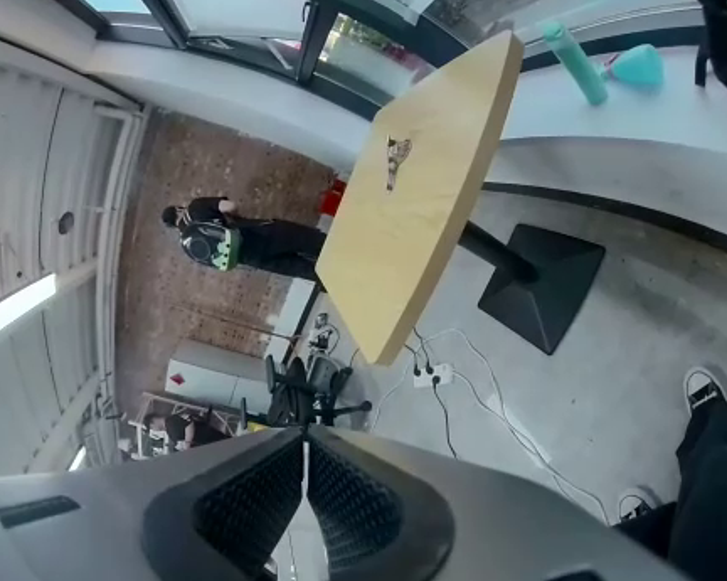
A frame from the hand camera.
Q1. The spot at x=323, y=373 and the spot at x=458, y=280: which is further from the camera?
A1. the spot at x=323, y=373

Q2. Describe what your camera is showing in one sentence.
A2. A tilted view past dark gripper fingers shows a workshop-like room with a pale wood-topped table on a black base, cables on the floor, teal containers on a white ledge by the windows, and a few people around.

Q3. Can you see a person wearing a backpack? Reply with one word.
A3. Yes

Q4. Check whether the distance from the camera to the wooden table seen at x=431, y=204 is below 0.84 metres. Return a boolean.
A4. true

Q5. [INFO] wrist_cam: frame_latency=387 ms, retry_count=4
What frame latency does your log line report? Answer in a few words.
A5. 387 ms

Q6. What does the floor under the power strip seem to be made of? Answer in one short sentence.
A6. It seems to be made of smooth grey concrete.

